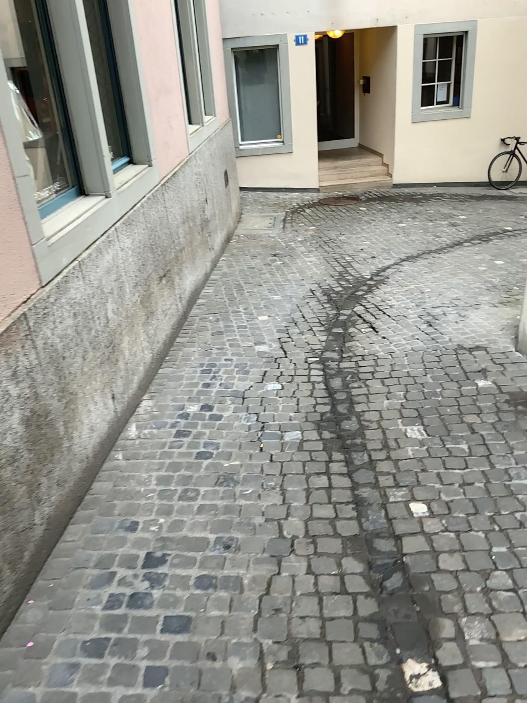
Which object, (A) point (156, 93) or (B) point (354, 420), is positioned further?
(A) point (156, 93)

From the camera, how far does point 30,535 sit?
218 cm

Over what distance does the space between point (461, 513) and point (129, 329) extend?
6.85 feet

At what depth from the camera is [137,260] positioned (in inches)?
145

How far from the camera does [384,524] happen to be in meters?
2.41

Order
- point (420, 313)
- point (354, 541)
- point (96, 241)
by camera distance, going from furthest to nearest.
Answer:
1. point (420, 313)
2. point (96, 241)
3. point (354, 541)

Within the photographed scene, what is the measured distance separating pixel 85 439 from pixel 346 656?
4.93ft

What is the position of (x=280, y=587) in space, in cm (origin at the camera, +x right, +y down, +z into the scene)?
(6, 89, 213)

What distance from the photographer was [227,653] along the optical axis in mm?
1856

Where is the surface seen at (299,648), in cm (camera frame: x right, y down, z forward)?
(12, 97, 187)

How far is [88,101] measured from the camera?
10.2 feet

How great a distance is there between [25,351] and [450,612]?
179cm

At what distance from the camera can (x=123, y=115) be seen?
3.99 meters

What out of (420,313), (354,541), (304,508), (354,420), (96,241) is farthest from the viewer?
(420,313)

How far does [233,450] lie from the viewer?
3035 mm

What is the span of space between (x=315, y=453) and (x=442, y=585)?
39.6 inches

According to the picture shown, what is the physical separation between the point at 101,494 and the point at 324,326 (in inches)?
96.5

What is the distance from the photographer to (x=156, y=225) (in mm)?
4207

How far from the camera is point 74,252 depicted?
9.14 ft

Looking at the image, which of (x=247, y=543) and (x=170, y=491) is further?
(x=170, y=491)

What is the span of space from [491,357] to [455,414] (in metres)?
0.85

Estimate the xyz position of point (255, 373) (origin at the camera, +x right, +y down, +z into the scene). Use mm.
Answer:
(-47, 199, 3916)
